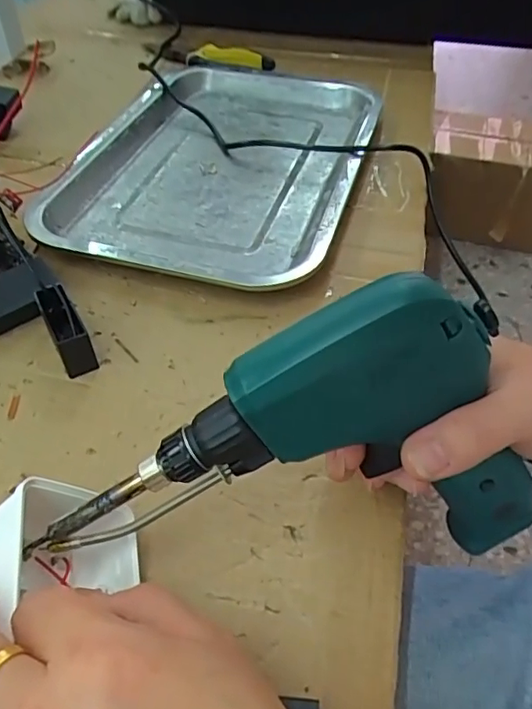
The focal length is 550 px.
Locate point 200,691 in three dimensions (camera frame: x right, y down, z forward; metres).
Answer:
(-0.017, 0.089, 0.147)

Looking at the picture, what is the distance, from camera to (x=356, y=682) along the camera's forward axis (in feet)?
0.686

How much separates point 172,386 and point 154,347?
3.1 cm

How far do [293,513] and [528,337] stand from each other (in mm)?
1419

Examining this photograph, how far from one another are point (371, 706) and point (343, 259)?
26.2 centimetres

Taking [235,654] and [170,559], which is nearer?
[235,654]

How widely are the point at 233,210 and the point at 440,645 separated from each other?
308 millimetres

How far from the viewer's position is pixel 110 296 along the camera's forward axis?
0.353m

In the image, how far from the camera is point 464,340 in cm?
19.4

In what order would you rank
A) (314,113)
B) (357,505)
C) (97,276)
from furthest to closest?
(314,113) > (97,276) > (357,505)

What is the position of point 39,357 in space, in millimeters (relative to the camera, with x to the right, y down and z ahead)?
(-130, 2, 318)

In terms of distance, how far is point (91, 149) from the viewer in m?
0.441

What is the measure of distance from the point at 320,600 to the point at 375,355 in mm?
111

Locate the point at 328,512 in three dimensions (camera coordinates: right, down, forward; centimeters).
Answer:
(2.9, 7.4, 25.9)

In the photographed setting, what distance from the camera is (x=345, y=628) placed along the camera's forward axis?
22.3 centimetres

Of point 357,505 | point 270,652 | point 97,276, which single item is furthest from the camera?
point 97,276

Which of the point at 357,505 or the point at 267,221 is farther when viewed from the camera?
the point at 267,221

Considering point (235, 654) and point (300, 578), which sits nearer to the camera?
point (235, 654)

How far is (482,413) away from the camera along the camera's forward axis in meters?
0.205

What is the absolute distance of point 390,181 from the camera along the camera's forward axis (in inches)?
17.55

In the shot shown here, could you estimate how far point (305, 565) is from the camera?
0.790 feet

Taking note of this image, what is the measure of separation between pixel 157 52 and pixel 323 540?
57.0cm

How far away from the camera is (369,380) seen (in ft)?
0.637
